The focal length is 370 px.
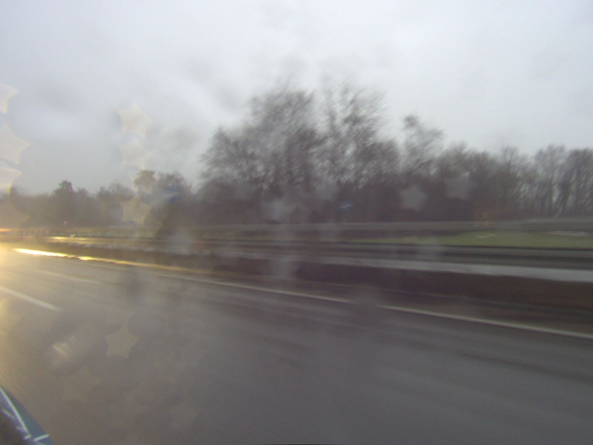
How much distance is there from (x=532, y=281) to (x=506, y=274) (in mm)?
809

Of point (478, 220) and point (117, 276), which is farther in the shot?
point (117, 276)

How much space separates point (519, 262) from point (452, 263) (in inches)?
51.2

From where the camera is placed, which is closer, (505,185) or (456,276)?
(505,185)

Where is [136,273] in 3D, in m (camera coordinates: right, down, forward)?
(-5.13, 1.57, 11.96)

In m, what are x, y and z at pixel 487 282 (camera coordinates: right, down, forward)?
(3.82, 1.17, 7.31)

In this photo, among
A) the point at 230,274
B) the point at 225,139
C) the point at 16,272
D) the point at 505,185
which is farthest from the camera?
the point at 16,272

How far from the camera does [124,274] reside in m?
11.8

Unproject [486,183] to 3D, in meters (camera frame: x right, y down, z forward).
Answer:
(3.87, -0.77, 7.44)

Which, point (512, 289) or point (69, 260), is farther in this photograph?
point (69, 260)

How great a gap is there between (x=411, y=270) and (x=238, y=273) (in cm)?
464

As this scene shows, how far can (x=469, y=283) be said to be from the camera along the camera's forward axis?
23.8 ft

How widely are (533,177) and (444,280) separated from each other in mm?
2543

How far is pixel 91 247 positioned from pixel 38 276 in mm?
8647

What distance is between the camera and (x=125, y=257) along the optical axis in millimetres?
16072

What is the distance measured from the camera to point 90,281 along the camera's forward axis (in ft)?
34.4

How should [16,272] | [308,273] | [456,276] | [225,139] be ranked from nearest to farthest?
[225,139]
[456,276]
[308,273]
[16,272]

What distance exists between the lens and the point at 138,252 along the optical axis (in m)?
17.6

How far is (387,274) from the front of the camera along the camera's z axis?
326 inches

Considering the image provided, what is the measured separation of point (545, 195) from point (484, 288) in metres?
1.98

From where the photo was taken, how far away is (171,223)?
63.7 meters

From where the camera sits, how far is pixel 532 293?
628cm

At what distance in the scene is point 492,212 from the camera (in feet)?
23.7
